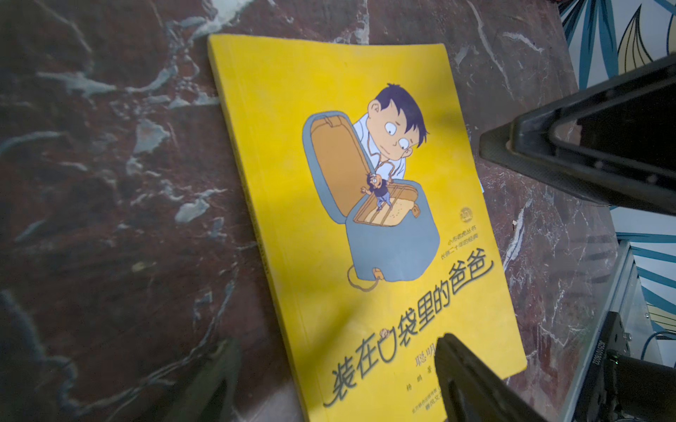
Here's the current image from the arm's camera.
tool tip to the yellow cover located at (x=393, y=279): 5.0 centimeters
